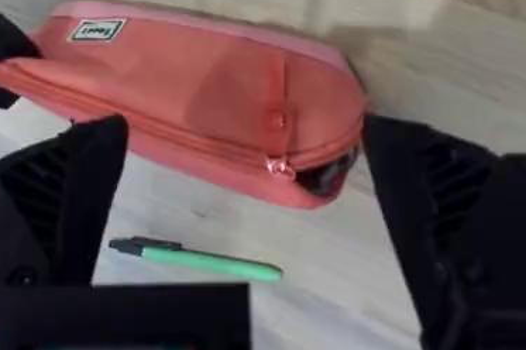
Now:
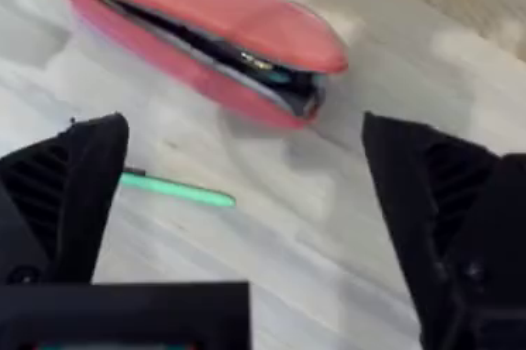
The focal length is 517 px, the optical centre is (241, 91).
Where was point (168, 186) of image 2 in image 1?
[206, 260]
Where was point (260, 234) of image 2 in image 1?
[318, 308]
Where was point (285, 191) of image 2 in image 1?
[337, 259]
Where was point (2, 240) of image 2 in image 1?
on the gripper
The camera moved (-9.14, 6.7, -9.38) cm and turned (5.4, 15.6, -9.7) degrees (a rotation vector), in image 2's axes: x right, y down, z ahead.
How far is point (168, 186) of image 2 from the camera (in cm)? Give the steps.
Same point in image 1: (206, 260)
Lens distortion: small
With the camera's turn undone = (206, 260) rotated by (-5.4, -15.6, 9.7) degrees = (18, 307)
Disparity in x = 18 - 168 = -150 px
Pixels from centre = 18 - 241 = -223 px
Depth = (focal length * move right - pixels from centre * move ahead) / disparity = (517 * (-9.14) - (-223) * (-9.38)) / (-150) = (-4725.38 - 2091.74) / (-150) = -6817.12 / (-150) = 45.4 cm
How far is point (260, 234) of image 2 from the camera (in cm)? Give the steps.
Same point in image 1: (318, 308)
Lens distortion: small
With the camera's turn undone = (318, 308) rotated by (-5.4, -15.6, 9.7) degrees = (133, 368)
Disparity in y = 368 - 234 = 134 px
Pixels from centre = 368 - 91 = 277 px
Depth = (focal length * move down - pixels from centre * move ahead) / disparity = (517 * 6.7 - 277 * (-9.38)) / 134 = (3463.9 - (-2598.26)) / 134 = 6062.16 / 134 = 45.2 cm
